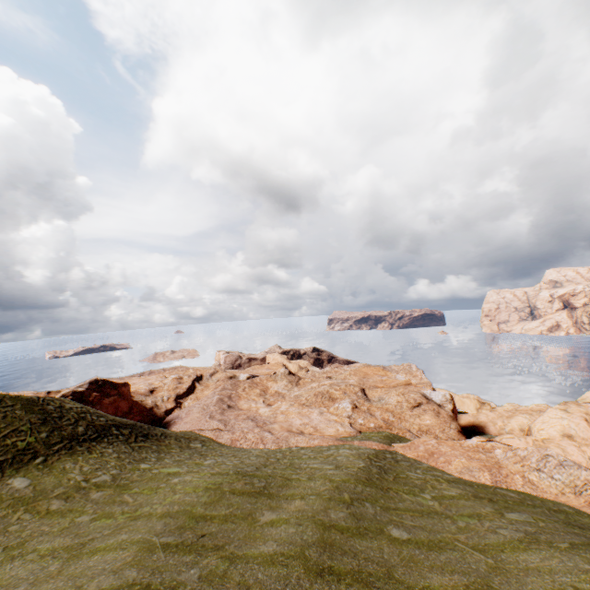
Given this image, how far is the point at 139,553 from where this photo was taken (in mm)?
10266

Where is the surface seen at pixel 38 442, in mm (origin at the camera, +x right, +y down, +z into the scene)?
(-17733, 10219, 20375)

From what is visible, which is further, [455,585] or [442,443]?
[442,443]

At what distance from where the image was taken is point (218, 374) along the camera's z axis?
72312mm

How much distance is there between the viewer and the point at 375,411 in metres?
40.3

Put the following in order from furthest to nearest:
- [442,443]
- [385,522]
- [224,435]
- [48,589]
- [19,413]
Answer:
[224,435] > [442,443] > [19,413] > [385,522] > [48,589]

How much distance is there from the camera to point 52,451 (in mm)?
20203

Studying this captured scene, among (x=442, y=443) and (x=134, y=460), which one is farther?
(x=442, y=443)

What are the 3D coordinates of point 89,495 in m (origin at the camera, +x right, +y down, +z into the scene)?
(-11.82, 11.55, 17.00)

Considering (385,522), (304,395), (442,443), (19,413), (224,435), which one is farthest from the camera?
(304,395)

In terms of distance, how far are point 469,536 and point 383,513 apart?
3634 mm

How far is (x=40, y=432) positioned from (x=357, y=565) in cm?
2317

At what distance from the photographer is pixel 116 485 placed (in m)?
18.3

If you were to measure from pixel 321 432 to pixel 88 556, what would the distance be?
2702 centimetres

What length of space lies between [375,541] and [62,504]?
16.4 m

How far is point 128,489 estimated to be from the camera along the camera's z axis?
1759 cm

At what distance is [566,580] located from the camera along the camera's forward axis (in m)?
9.22

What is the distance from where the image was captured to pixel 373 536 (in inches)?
481

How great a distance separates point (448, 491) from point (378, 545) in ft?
30.6

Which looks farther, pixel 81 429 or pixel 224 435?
pixel 224 435

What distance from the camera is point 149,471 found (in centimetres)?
2064

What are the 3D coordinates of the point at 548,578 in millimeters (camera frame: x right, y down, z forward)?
(8076, 9046, 9414)

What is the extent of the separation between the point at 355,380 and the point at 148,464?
40957 mm
